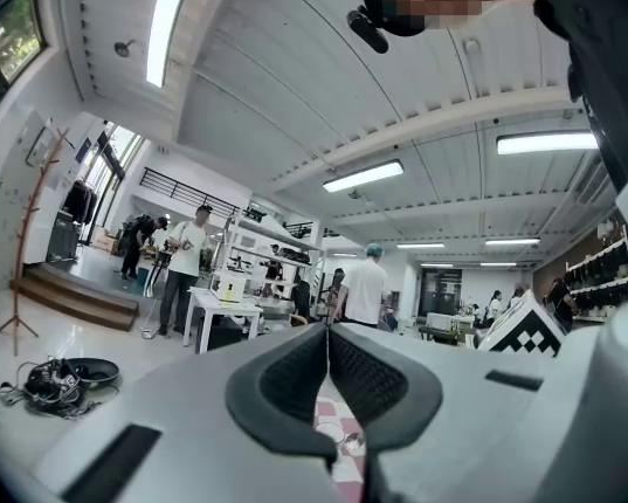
> Give me the direct distance from the surface at [436, 317] to the surface at [302, 209]. (in m) No need to be exact.
3.5
> In terms of depth, which comes first from the camera: the surface at [436, 317] or the surface at [408, 220]?
surface at [436, 317]
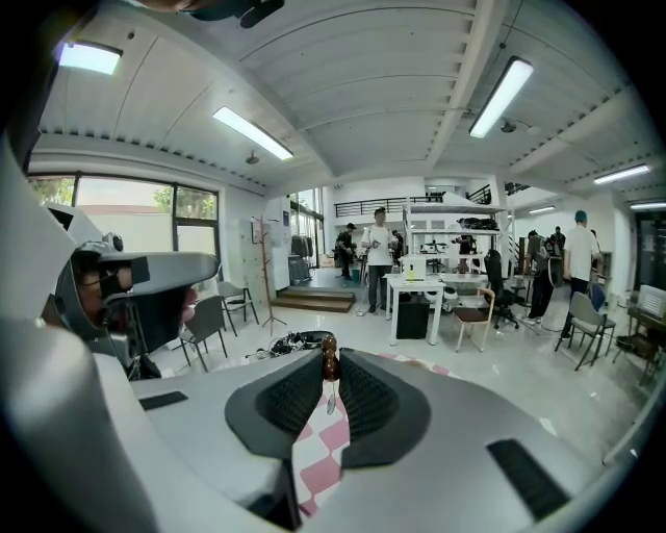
> Give me the direct distance from the surface at [437, 207] to the surface at [449, 156]. (in m) No need to be exact.
1.2
> In terms of depth, which comes first from the camera: the surface at [359, 305] or the surface at [441, 344]?
surface at [441, 344]
